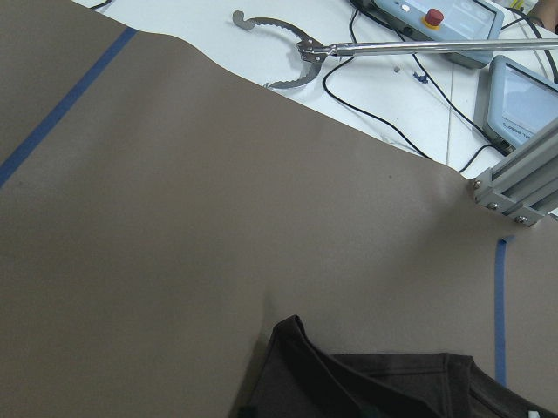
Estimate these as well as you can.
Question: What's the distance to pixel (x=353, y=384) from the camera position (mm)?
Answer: 280 millimeters

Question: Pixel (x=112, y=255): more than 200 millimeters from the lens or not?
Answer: Yes

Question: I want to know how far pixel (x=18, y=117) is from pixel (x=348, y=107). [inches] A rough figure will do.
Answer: 16 inches

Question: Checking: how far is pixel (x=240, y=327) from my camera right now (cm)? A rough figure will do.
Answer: 28 centimeters

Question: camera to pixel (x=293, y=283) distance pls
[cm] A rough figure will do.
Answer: 30 centimeters

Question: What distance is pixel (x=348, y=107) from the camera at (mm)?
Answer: 578 millimeters

